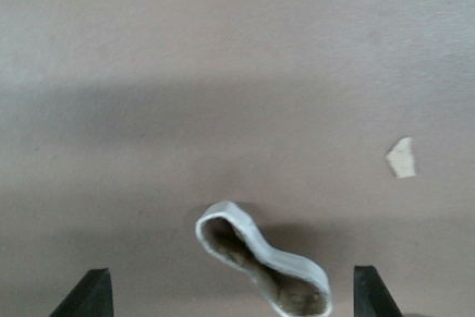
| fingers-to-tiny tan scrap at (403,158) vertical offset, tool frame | 39 millimeters up |
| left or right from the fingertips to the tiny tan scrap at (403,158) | right |
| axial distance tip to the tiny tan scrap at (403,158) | 37 millimeters |
